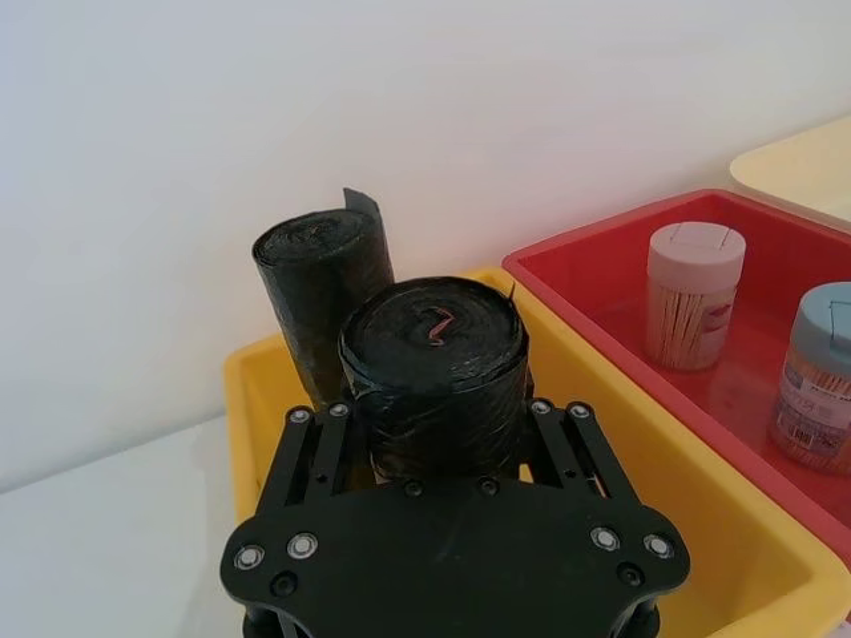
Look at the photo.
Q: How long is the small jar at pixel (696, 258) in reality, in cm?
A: 9.0
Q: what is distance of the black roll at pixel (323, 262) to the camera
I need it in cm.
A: 17.7
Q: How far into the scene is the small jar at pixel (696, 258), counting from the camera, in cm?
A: 28.6
